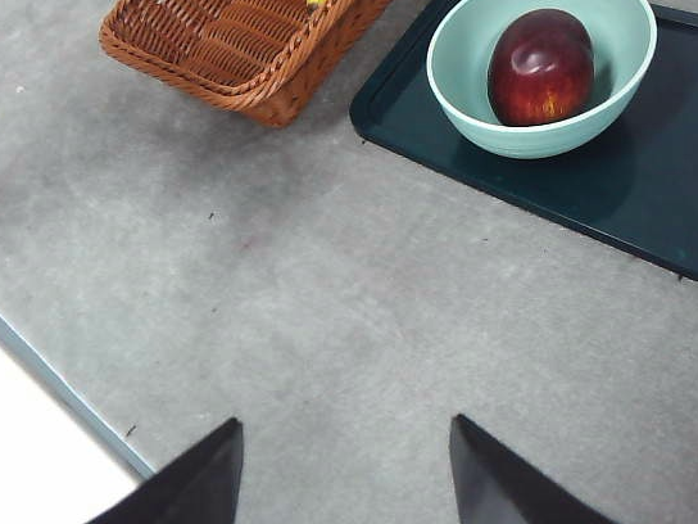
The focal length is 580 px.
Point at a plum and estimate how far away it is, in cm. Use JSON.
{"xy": [542, 67], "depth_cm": 31.7}
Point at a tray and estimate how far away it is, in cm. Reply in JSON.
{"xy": [667, 208], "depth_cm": 31.5}
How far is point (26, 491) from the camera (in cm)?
37.0
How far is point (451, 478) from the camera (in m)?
0.295
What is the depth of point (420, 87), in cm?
40.8
